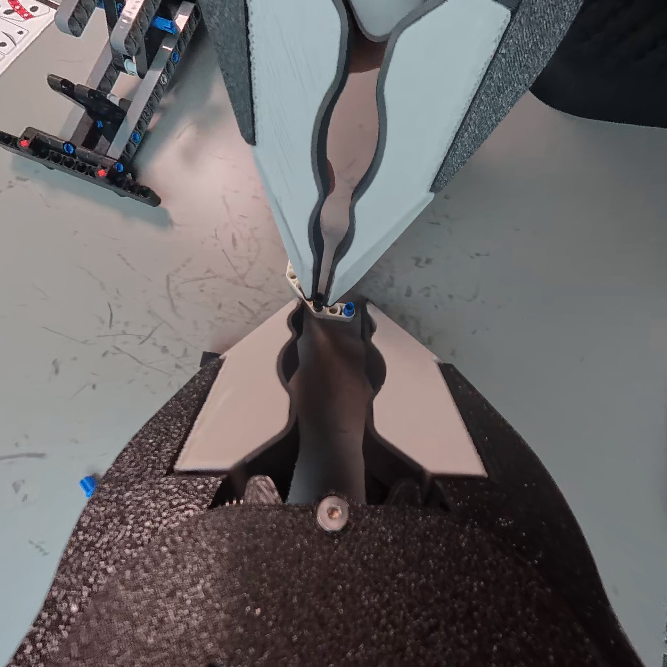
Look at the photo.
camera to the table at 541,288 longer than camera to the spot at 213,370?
Yes
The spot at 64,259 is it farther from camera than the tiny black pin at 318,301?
Yes
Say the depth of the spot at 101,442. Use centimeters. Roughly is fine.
About 14 cm
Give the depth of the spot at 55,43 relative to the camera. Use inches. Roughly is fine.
About 7 in
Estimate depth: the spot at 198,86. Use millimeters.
About 185 mm
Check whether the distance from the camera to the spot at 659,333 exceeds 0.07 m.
Yes
